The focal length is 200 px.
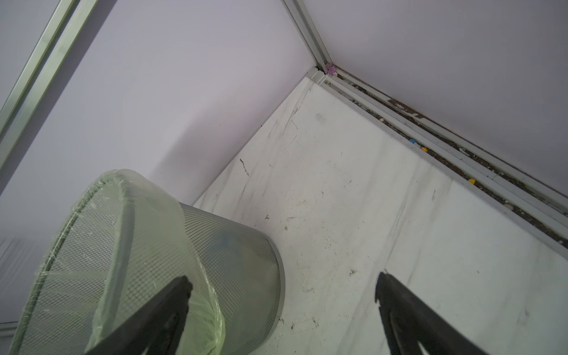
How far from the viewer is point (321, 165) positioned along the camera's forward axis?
0.413m

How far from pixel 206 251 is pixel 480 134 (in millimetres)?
422

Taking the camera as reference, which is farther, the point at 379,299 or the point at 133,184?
the point at 133,184

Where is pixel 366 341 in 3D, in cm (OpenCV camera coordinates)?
(12.0, 22.0, 27.7)

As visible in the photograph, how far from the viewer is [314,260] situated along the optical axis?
1.166 feet

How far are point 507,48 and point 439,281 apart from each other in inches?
9.83

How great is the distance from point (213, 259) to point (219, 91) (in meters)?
0.373

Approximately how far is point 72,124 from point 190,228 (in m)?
0.358

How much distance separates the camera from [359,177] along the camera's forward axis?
36.0 centimetres

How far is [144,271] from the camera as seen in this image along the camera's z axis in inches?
6.71

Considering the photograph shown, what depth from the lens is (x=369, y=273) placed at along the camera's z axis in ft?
0.992

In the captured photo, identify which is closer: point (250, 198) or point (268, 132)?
point (250, 198)

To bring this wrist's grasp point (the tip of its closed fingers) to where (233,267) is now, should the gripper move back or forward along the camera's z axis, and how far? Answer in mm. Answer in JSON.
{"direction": "forward", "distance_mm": 183}

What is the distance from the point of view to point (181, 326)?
88 mm

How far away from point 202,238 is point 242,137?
378mm

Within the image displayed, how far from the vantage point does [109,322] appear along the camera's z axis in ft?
0.469

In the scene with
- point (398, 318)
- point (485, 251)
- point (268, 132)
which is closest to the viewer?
point (398, 318)

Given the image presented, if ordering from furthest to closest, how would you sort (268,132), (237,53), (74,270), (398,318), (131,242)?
(268,132)
(237,53)
(74,270)
(131,242)
(398,318)

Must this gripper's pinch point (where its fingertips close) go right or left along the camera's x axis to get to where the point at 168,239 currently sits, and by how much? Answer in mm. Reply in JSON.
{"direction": "left", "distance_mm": 114}

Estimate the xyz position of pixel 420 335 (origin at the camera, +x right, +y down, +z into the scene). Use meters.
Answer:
(0.047, 0.051, 0.067)

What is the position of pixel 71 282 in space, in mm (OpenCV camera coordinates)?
(-314, 152, 298)

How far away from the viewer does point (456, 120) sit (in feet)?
1.037

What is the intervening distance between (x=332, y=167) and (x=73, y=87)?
0.496 metres

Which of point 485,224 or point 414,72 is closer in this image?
point 485,224

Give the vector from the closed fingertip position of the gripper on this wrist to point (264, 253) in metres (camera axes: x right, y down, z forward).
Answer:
(-0.029, 0.084, 0.265)

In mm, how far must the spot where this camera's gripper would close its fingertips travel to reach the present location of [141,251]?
147

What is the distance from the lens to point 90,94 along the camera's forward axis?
373 mm
